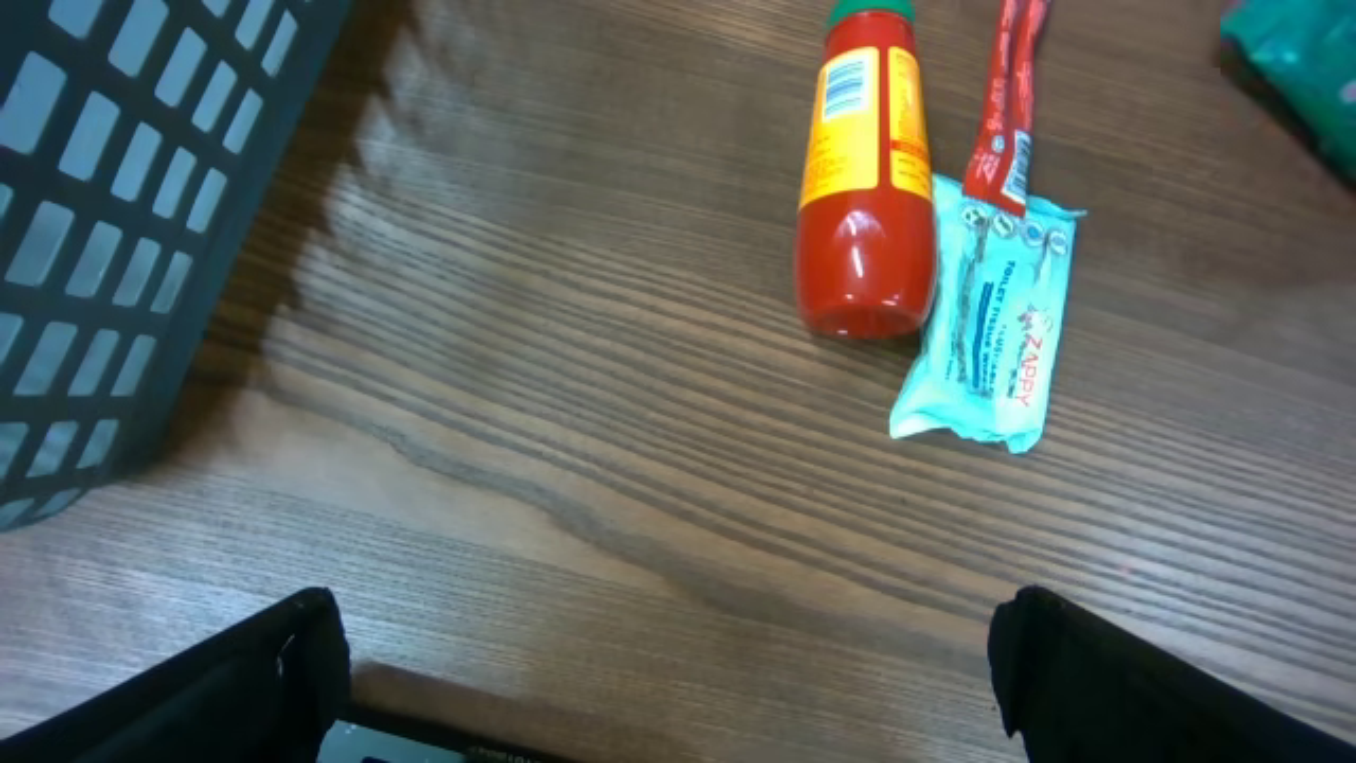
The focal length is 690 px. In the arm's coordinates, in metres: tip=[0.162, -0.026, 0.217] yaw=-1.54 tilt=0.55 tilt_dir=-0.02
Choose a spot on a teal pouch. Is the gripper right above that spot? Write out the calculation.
Teal pouch: pixel (977, 384)
Where the gripper would land: (658, 499)
Offset right in the picture ≈ 0.143 m
Offset up in the picture ≈ 0.055 m
Picture right, in the arm's axes = (cos(yaw), sin(yaw)) = (cos(-1.54), sin(-1.54)) = (0.031, -1.000)
Picture up, in the arm's axes = (-sin(yaw), cos(yaw)) = (1.000, 0.031)
Move = offset right * picture right + offset up * picture up = 0.143 * (0.031, -1.000) + 0.055 * (1.000, 0.031) = (0.059, -0.141) m
New position = tip + move = (0.162, -0.026) + (0.059, -0.141) = (0.221, -0.167) m
Length of the move = sqrt(0.059^2 + (-0.141)^2) = 0.153 m
Lined up (within 0.02 m)? 0.153 >= 0.02, so no
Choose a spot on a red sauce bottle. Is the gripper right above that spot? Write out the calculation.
Red sauce bottle: pixel (869, 225)
Where the gripper would land: (658, 499)
Offset right in the picture ≈ 0.085 m
Offset up in the picture ≈ 0.116 m
Picture right, in the arm's axes = (cos(yaw), sin(yaw)) = (cos(-1.54), sin(-1.54)) = (0.031, -1.000)
Picture up, in the arm's axes = (-sin(yaw), cos(yaw)) = (1.000, 0.031)
Move = offset right * picture right + offset up * picture up = 0.085 * (0.031, -1.000) + 0.116 * (1.000, 0.031) = (0.119, -0.081) m
New position = tip + move = (0.162, -0.026) + (0.119, -0.081) = (0.281, -0.107) m
Length of the move = sqrt(0.119^2 + (-0.081)^2) = 0.144 m
Lined up (within 0.02 m)? 0.144 >= 0.02, so no
